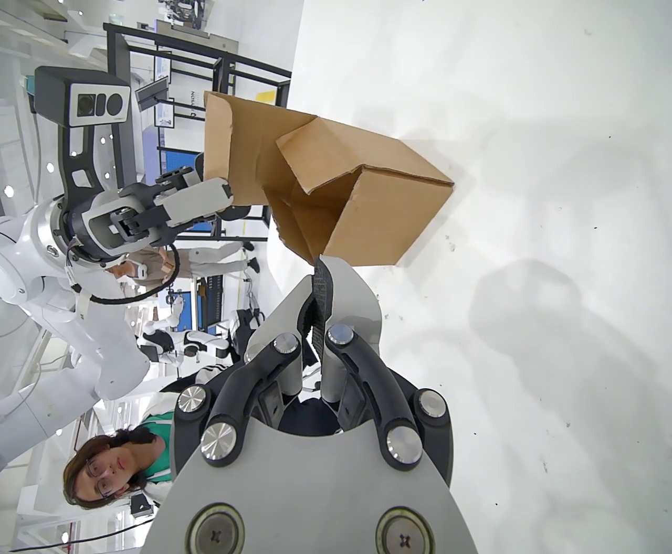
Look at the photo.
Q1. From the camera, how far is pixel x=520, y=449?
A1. 14.0cm, roughly.

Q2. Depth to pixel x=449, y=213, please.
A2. Looks like 17.6cm.

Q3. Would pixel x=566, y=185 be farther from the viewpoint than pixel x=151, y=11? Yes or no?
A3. No

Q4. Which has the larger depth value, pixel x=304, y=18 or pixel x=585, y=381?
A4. My answer is pixel x=304, y=18.

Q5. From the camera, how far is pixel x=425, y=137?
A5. Looks like 19.0cm.

